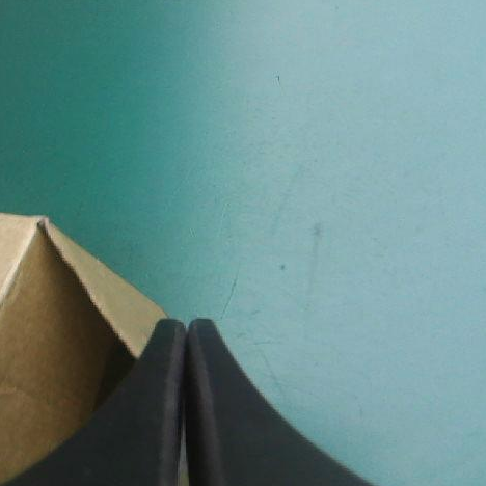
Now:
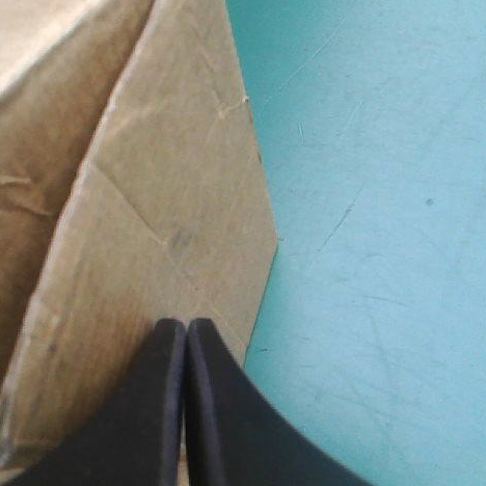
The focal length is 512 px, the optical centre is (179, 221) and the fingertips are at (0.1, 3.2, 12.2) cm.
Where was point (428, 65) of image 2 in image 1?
[264, 170]
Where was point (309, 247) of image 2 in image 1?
[215, 317]
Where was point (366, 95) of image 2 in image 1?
[228, 197]
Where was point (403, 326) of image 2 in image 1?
[284, 358]
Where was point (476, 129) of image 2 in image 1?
[302, 210]
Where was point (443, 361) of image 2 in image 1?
[313, 376]
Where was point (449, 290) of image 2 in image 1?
[306, 326]
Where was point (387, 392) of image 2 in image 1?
[284, 405]
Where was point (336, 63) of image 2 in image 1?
[205, 178]
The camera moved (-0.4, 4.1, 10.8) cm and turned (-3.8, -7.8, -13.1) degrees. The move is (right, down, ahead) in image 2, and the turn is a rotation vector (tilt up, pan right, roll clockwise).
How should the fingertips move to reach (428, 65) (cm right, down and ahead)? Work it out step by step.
Same point in image 1: (264, 170)
Lens distortion: small
Without the rotation = (264, 170) rotated by (3.8, 7.8, 13.1) degrees = (352, 163)
Shift in y = 163 - 65 = 98 px
Pixels from centre = 163 - 221 = -58 px
Depth = (focal length × move down - pixels from centre × move ahead) / shift = (512 × 4.1 - (-58) × 10.8) / 98 = (2099.2 - (-626.4)) / 98 = 2725.6 / 98 = 27.8 cm
Right of the camera ≈ 13.4 cm
Down from the camera ≈ -8.4 cm
From the fingertips = (right, down, depth) - fingertips = (13.4, -8.4, 27.8) - (0.1, 3.2, 12.2) = (13.3, -11.6, 15.6) cm
Between the fingers? no
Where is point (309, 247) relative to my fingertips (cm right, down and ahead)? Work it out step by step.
Same point in image 1: (215, 317)
Lens distortion: small
Without the rotation = (215, 317) rotated by (3.8, 7.8, 13.1) degrees = (266, 297)
Shift in y = 297 - 247 = 50 px
Pixels from centre = 297 - 221 = 76 px
Depth = (focal length × move down - pixels from centre × move ahead) / shift = (512 × 4.1 - 76 × 10.8) / 50 = (2099.2 - 820.8) / 50 = 1278.4 / 50 = 25.6 cm
Right of the camera = (x - centre x) × depth / focal length = (309 - 179) × 25.6 / 512 = 6.5 cm
Down from the camera = (y - centre y) × depth / focal length = (247 - 221) × 25.6 / 512 = 1.3 cm
From the fingertips = (right, down, depth) - fingertips = (6.5, 1.3, 25.6) - (0.1, 3.2, 12.2) = (6.4, -1.9, 13.4) cm
Between the fingers? no
